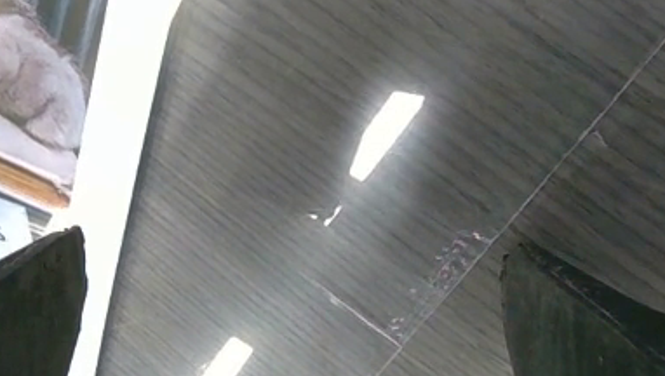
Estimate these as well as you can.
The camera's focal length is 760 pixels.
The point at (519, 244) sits 146 millimetres from the camera.
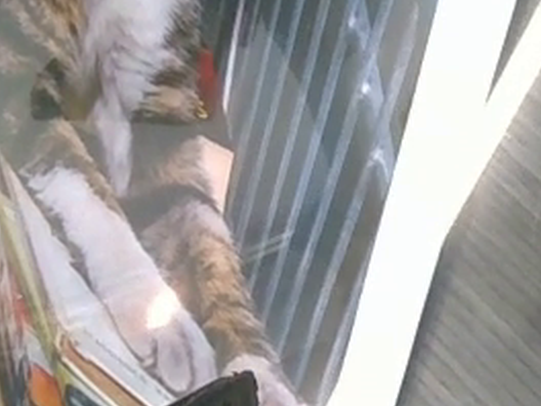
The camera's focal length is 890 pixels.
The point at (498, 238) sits 166 millimetres from the camera.
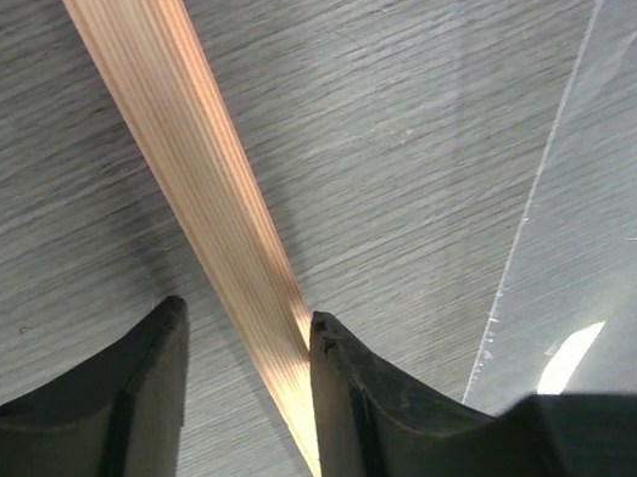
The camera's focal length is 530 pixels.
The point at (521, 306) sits 200 millimetres from the camera.
